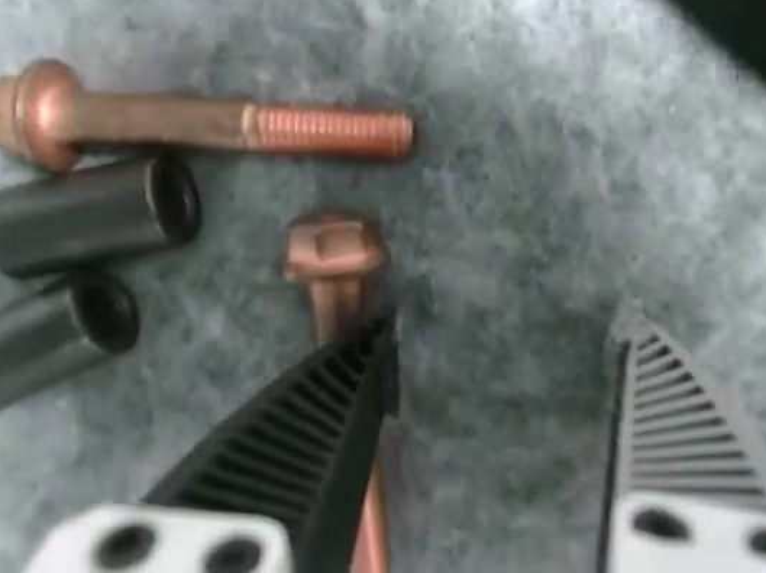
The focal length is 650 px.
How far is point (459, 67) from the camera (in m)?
0.114
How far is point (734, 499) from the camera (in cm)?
7.6
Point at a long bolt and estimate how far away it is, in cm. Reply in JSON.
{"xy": [191, 125], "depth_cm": 11.3}
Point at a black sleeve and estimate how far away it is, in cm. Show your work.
Position in the image: (90, 213)
Edge pixels: (80, 171), (98, 262)
Apparent size = √((98 - 80)² + (262 - 171)²) = 93 px
True size ≈ 1.6 cm
Depth = focal length × true size / apparent size = 650 × 1.6 / 93 = 11.2 cm
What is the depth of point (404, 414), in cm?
12.5
